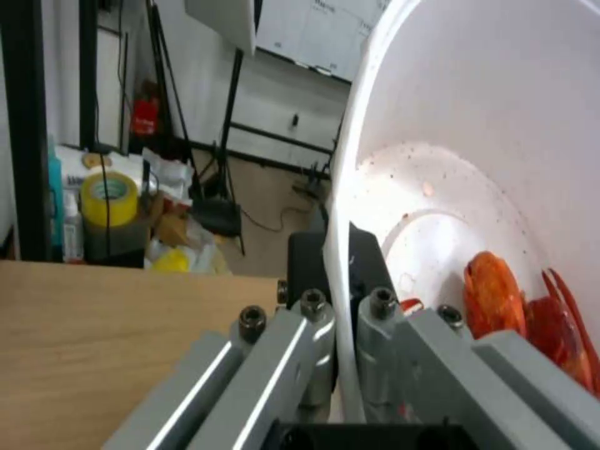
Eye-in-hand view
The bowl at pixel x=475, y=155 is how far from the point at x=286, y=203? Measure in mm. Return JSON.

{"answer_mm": 2564}

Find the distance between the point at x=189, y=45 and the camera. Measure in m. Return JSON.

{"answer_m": 2.377}

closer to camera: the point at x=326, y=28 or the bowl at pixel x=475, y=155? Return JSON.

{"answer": "bowl at pixel x=475, y=155"}

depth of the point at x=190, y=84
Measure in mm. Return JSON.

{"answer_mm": 2507}

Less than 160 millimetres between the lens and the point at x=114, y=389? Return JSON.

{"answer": false}

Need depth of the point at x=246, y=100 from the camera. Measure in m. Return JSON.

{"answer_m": 2.693}

